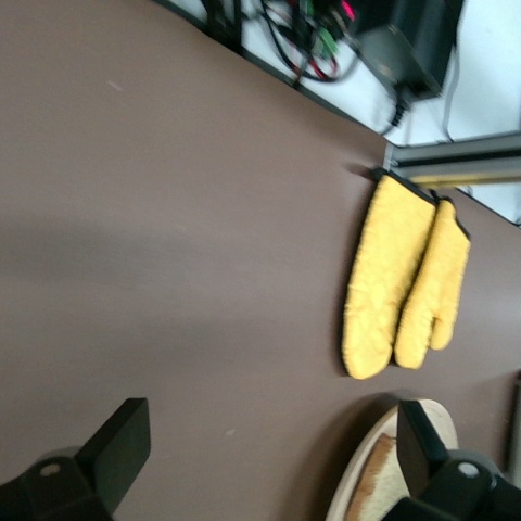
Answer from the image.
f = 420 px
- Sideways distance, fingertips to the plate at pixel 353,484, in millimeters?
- Close to 67mm right.
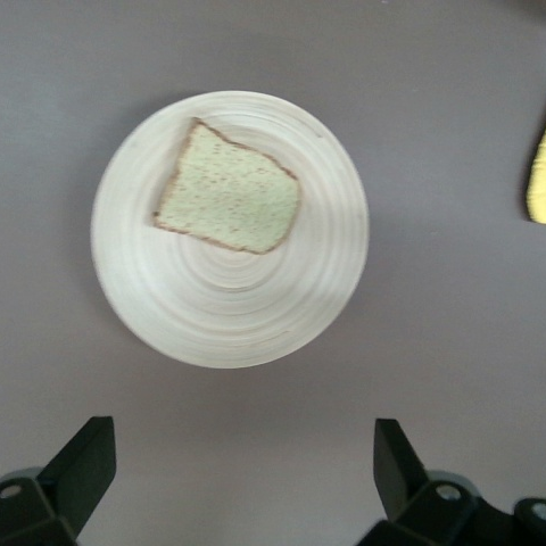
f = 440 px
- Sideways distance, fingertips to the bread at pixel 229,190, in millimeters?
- Close to 36mm left.
